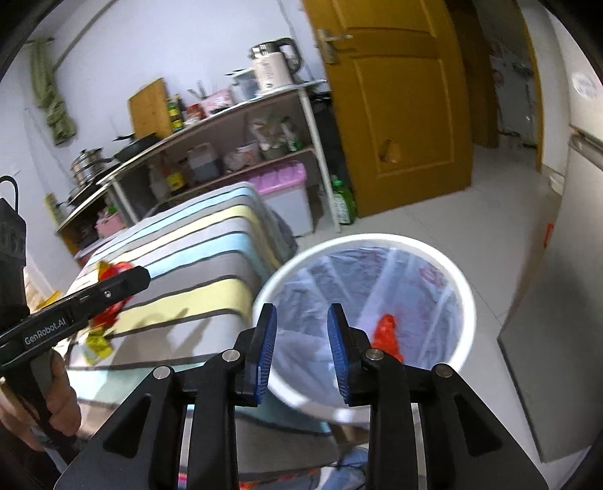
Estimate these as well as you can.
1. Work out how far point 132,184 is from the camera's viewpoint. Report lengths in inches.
It's roughly 40.1 inches from the lens.
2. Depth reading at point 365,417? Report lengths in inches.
Depth: 5.4 inches.
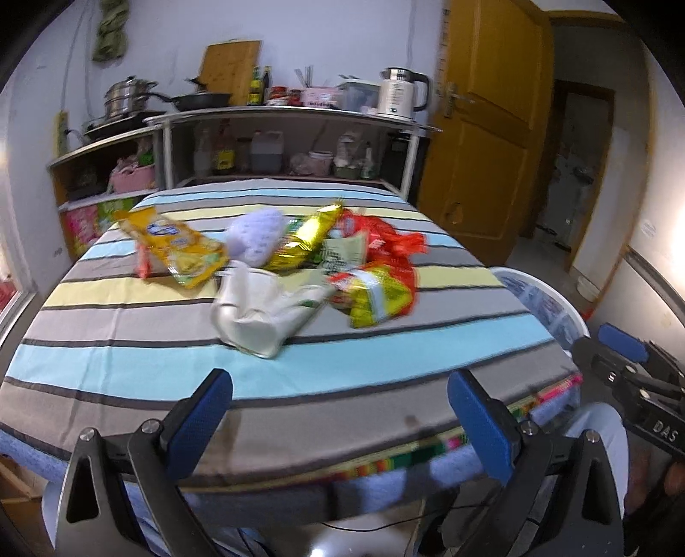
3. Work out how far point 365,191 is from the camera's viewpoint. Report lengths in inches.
It's roughly 22.0 inches from the lens.
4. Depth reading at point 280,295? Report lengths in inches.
Depth: 8.2 inches.
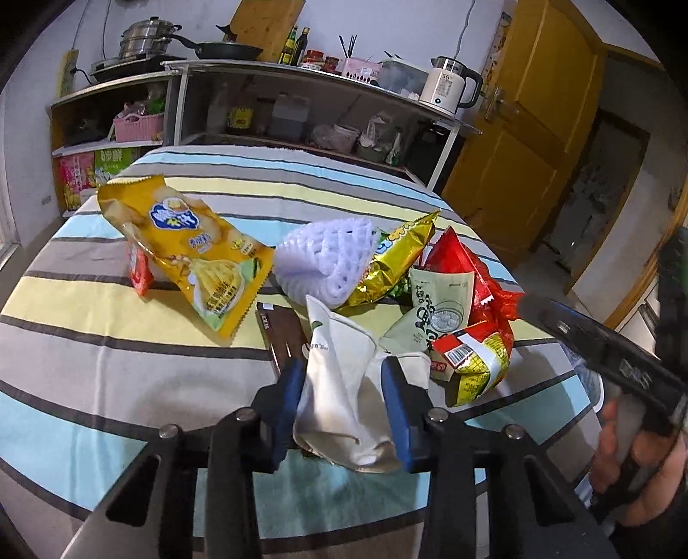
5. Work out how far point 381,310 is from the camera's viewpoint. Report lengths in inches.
It's roughly 7.9 inches from the lens.
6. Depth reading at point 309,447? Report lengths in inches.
Depth: 4.1 inches.
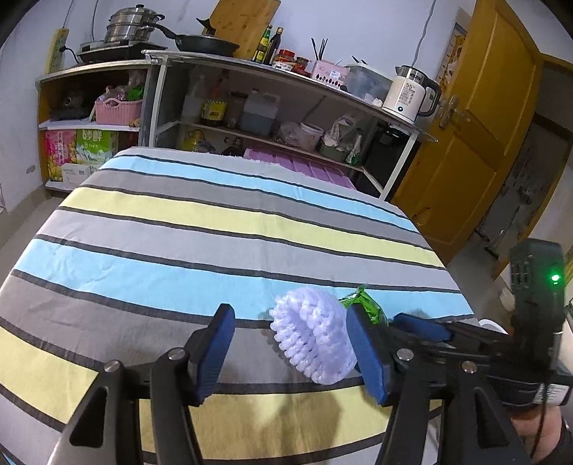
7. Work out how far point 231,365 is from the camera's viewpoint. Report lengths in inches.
It's roughly 5.3 inches from the lens.
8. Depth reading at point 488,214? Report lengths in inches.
Depth: 86.7 inches.
